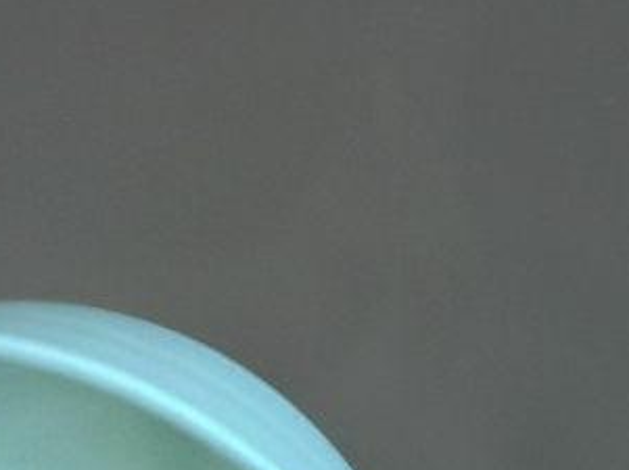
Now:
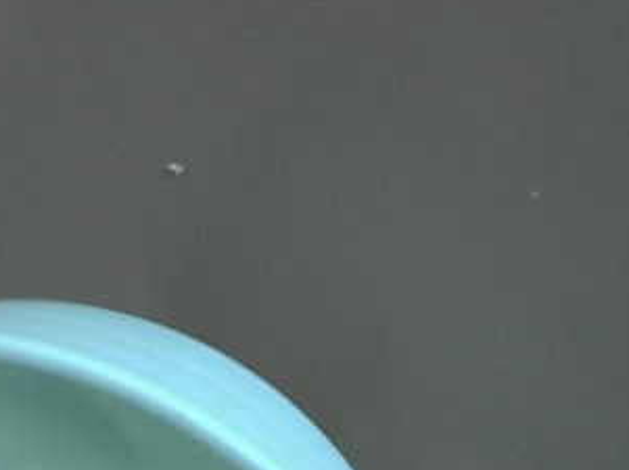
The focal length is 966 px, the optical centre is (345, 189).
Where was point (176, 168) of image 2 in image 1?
out of view
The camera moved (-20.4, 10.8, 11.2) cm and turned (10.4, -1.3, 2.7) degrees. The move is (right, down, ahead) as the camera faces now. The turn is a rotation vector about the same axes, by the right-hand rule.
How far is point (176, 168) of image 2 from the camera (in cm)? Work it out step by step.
Match in image 1: out of view, so can't triangulate
Depth by eye ≈ 20.2 cm
